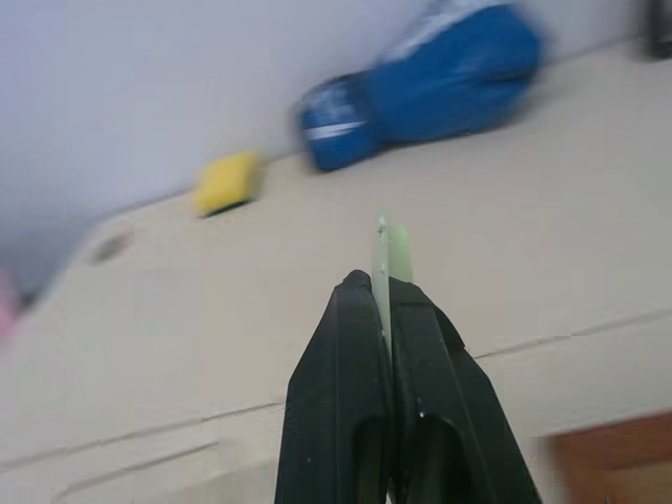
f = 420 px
> Report the depth value at the spot at pixel (146, 462). In inches, please. Leave out the unit.
10.4
> What's the depth to the spot at pixel (163, 489), in inches? Leave out the unit.
9.5
> Camera-to-spot at pixel (379, 372) range, in inches? Leave out the unit.
2.5
> From where the camera stands, is the spot at pixel (149, 457) or the spot at pixel (365, 75) closer?
spot at pixel (149, 457)
> How far back from the lens is the spot at pixel (189, 463), in inches? Leave out the unit.
9.9
